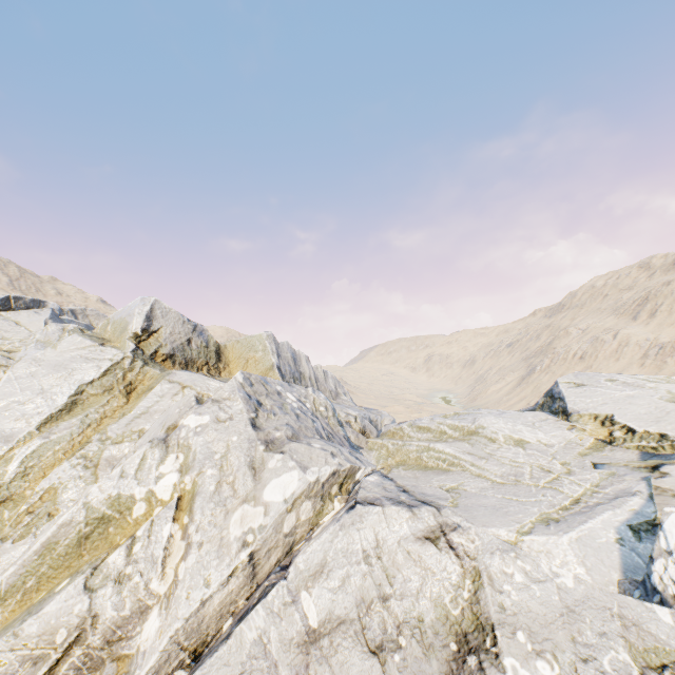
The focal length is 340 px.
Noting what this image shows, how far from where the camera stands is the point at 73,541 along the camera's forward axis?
673 centimetres

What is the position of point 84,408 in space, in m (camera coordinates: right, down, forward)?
(-9.89, 2.79, 13.22)

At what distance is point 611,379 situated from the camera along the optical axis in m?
13.1

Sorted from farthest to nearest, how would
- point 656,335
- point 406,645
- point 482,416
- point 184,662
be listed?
point 656,335 > point 482,416 > point 184,662 > point 406,645

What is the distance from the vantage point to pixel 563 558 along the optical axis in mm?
6492

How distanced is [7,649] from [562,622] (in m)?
8.15

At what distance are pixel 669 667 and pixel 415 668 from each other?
2818mm

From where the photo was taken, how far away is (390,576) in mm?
5016

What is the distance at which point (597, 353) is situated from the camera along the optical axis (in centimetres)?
6206

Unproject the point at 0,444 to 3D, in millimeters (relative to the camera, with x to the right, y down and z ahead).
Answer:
(-11459, 3640, 11477)

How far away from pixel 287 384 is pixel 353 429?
485 centimetres

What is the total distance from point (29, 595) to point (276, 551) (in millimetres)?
4924

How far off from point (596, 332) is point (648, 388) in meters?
78.4

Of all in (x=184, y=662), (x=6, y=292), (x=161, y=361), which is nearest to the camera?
(x=184, y=662)

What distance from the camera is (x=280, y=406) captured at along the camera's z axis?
10.2m

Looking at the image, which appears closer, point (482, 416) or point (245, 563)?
point (245, 563)

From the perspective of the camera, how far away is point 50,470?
11594 mm

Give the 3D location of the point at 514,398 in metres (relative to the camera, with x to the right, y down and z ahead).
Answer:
(35.20, 12.08, 67.25)

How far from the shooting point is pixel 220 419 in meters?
8.49

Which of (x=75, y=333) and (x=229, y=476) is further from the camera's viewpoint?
(x=75, y=333)

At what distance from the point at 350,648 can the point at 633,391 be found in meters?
12.7

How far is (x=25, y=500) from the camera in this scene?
10789 millimetres

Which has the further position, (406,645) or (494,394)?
(494,394)
